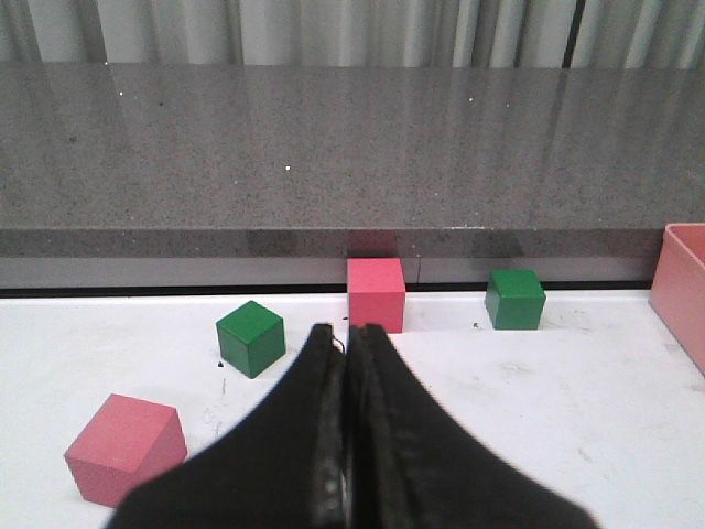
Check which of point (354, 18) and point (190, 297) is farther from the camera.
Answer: point (354, 18)
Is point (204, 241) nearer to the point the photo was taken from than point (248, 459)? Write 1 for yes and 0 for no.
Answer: 0
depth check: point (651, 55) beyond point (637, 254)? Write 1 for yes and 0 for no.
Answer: 1
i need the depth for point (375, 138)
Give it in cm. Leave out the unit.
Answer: 80.8
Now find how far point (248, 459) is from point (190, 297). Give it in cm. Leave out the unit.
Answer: 60.4
